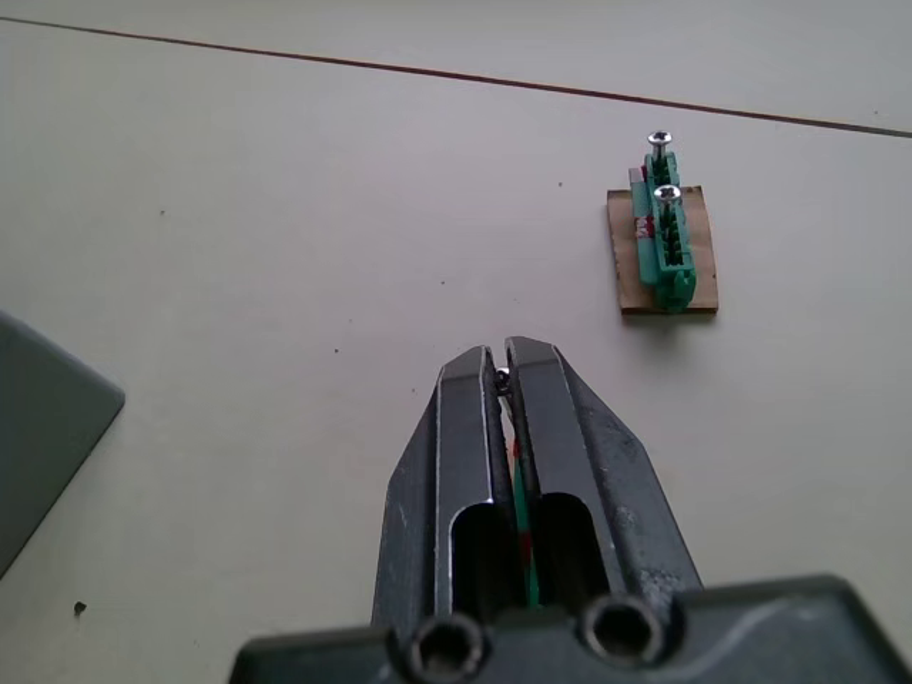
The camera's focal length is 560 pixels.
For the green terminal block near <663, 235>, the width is 1.3 cm.
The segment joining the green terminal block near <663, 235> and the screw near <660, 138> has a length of 2.8 cm.
